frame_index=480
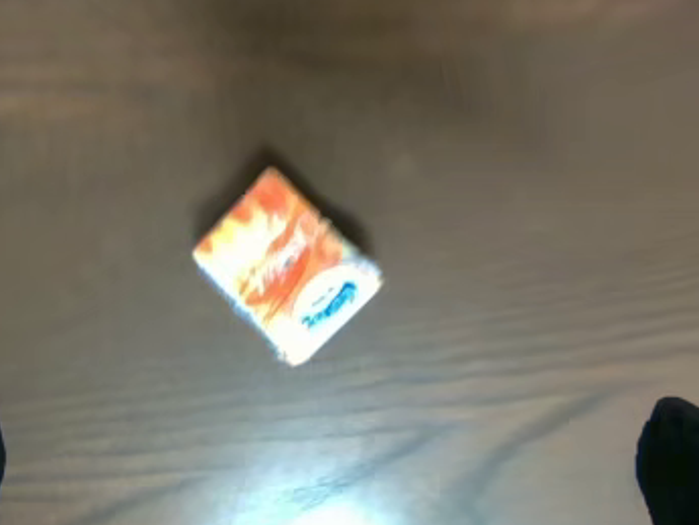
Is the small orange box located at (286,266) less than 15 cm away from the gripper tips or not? no
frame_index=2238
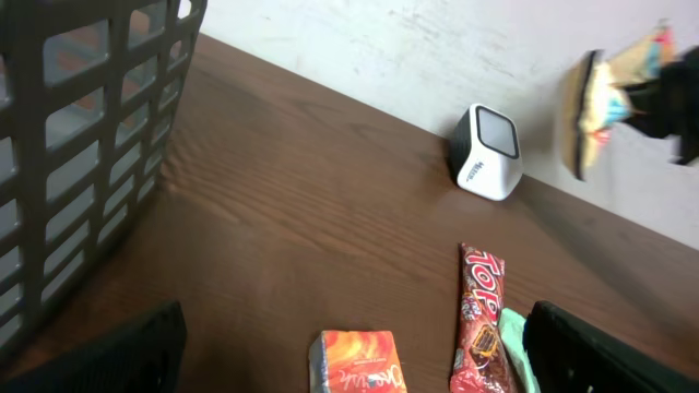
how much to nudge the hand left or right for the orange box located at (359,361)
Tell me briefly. Looks like 0.5 cm right.
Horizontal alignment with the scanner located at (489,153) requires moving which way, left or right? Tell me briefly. Right for the scanner located at (489,153).
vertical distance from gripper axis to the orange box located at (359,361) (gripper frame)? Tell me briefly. Estimate: 11.6 cm down.
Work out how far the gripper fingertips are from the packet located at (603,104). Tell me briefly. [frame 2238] approx 37.9 cm
